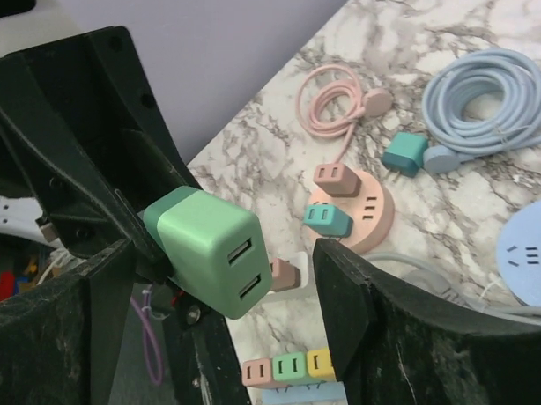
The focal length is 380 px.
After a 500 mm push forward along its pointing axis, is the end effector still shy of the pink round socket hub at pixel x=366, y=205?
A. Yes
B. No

B. No

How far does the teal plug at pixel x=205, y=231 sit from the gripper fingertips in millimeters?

21 mm

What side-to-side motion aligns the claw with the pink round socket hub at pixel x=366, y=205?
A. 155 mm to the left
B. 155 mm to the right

B. 155 mm to the right

